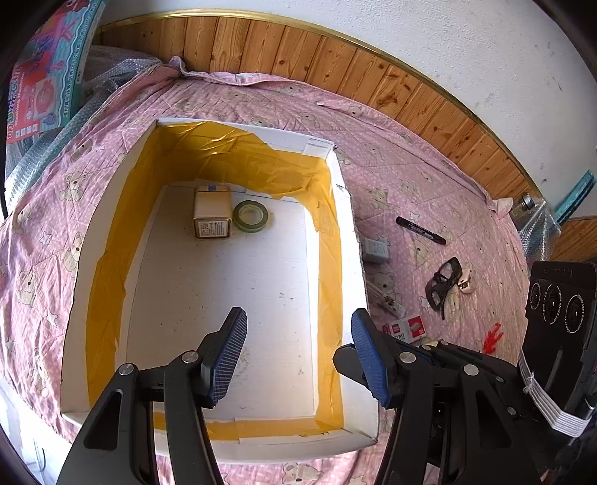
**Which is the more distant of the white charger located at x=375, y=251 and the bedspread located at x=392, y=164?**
The bedspread

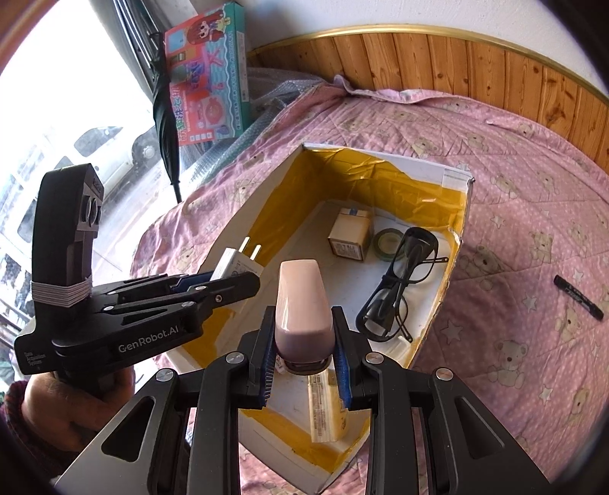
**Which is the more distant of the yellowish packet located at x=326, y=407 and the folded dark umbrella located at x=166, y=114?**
The folded dark umbrella

